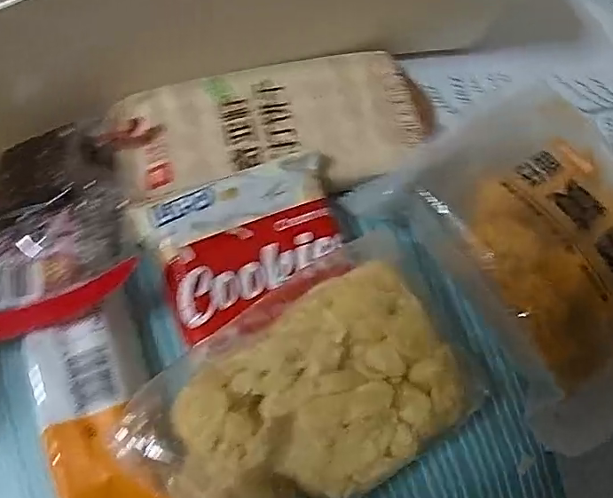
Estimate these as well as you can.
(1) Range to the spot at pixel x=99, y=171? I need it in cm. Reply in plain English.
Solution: The depth is 19.0 cm.
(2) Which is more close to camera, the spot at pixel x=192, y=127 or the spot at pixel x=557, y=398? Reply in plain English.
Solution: The spot at pixel x=557, y=398 is nearer.
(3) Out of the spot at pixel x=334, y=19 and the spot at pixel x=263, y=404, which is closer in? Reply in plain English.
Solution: Pretty sure it's the spot at pixel x=263, y=404.
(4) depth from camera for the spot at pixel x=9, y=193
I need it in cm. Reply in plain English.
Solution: Around 18.6 cm.
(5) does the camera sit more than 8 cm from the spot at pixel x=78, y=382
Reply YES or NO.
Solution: YES.
